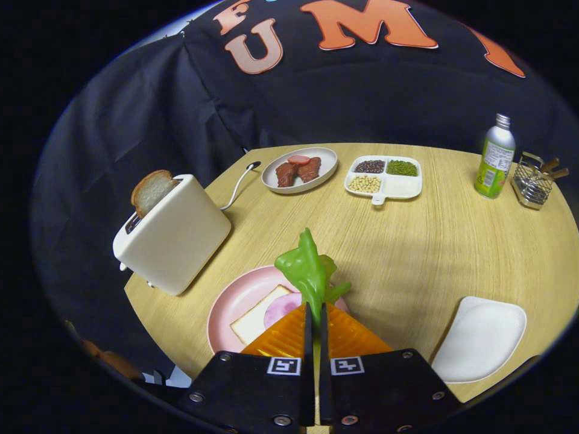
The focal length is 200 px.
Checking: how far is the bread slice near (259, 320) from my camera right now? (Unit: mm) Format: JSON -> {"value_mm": 218}
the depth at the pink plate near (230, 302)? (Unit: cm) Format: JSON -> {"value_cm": 27.4}
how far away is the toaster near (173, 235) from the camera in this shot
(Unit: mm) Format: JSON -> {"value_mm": 307}
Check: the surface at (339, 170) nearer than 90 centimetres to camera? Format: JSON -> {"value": true}
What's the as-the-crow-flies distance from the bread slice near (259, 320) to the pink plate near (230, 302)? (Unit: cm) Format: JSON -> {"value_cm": 7.8}
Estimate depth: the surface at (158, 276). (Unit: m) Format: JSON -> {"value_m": 0.289}
